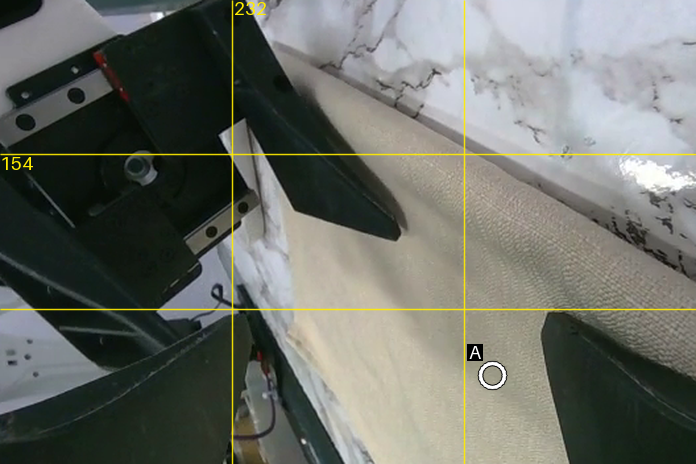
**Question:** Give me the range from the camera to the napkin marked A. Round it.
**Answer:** 19cm

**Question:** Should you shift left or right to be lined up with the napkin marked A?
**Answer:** right

